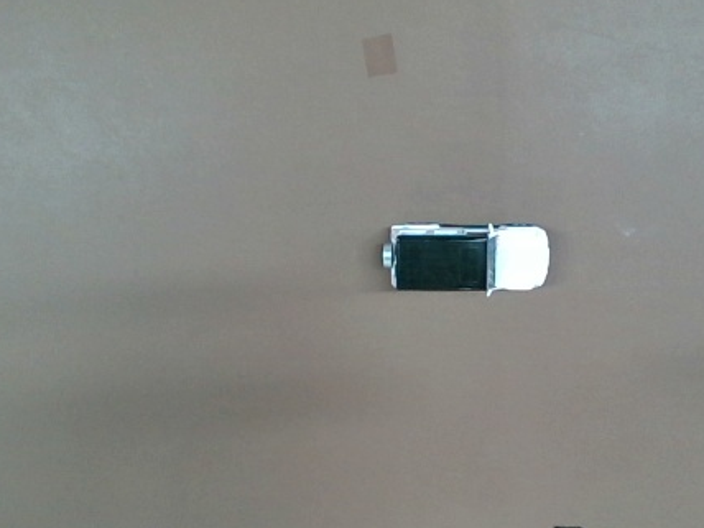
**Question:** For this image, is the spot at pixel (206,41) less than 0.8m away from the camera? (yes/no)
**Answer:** Yes.

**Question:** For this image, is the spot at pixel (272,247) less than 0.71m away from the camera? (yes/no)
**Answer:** Yes.

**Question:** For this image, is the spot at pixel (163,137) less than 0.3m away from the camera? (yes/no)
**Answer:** No.

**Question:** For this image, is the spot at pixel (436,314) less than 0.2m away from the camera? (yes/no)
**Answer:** No.

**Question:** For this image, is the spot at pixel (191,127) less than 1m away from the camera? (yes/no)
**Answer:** Yes.

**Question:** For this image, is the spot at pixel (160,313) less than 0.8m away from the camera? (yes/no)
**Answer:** Yes.

